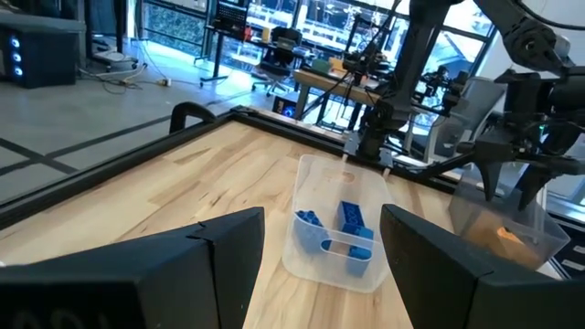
1. would 0.1m of forward travel leave the gripper short of the blue block at 313,237
Yes
